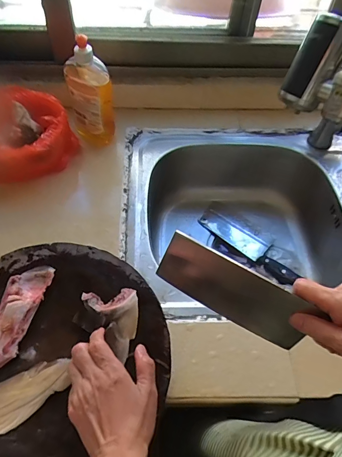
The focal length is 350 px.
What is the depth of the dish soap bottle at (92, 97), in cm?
64.8
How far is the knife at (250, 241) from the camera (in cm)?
75.8
